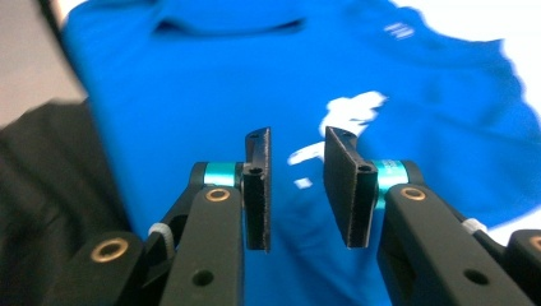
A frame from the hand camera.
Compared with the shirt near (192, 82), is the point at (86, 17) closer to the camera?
No.
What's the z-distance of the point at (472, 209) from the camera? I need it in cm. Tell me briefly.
The camera sees the point at (472, 209) at a depth of 13 cm.
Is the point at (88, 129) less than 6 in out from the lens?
No.
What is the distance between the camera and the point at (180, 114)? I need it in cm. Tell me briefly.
From the viewpoint of this photo, the point at (180, 114) is 17 cm away.
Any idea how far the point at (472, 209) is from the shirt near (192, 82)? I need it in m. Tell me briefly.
Measured in 3D, the distance from the point at (472, 209) to the shirt near (192, 82) is 0.18 m.
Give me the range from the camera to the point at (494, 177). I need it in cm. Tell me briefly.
Seen from the camera, the point at (494, 177) lies at a depth of 14 cm.
